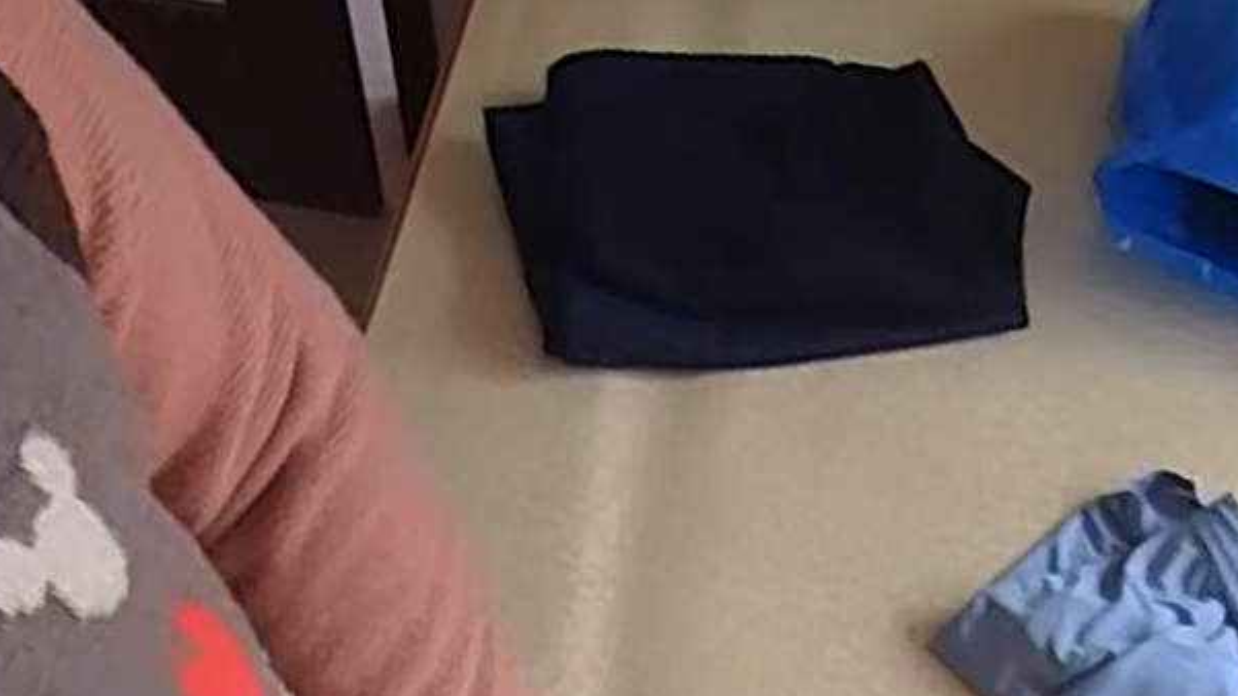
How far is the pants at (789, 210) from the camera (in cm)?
91.6
